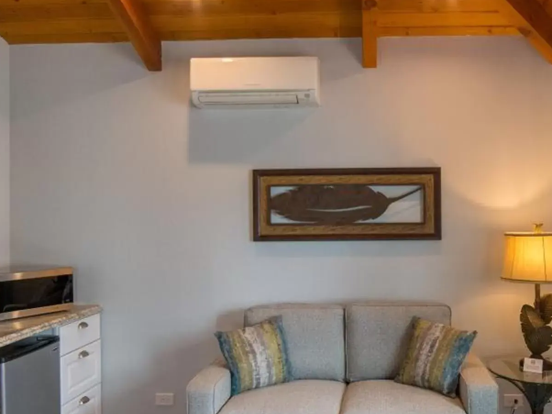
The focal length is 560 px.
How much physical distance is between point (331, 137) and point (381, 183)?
1.45ft

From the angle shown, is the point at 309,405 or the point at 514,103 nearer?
the point at 309,405

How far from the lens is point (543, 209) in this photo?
10.9 ft

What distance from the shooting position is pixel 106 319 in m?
3.80

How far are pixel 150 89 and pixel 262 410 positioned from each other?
2.16 m

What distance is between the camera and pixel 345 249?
3.55 m

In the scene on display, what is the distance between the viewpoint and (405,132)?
11.5 feet

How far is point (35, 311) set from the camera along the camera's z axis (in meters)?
3.42

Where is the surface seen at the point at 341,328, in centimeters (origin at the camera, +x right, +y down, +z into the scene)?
(42, 72, 330)

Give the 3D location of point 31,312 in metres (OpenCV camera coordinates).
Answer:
(-1.35, 0.60, 3.41)

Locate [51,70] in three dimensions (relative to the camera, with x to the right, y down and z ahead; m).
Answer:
(-1.41, -0.88, 3.90)

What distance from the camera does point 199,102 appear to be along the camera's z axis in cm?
358

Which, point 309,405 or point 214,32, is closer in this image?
point 309,405

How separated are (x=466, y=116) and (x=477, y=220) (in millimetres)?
669

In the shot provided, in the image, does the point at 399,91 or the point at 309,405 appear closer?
the point at 309,405

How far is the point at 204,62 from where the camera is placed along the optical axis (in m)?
3.48

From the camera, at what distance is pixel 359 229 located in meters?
3.50

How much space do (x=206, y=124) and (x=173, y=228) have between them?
709 mm

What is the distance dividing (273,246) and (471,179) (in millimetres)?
1345

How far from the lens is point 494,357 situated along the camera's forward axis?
311cm

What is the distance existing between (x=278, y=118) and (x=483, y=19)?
1417 mm
